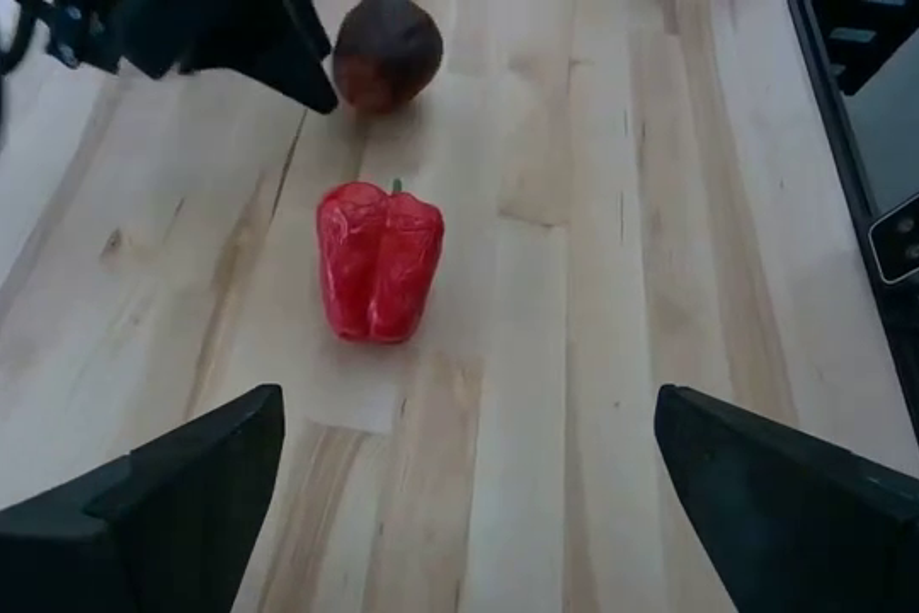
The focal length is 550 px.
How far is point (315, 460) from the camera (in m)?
0.264
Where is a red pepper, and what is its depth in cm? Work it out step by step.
Pixel: (378, 229)
Endpoints: (380, 189), (380, 343)
Span in pixels = 343 - 189 = 154 px
Real span: about 7.3 cm
Depth = focal length * real span / span in pixels = 550 * 7.3 / 154 = 26.1 cm
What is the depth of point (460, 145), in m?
0.363
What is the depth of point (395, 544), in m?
0.249
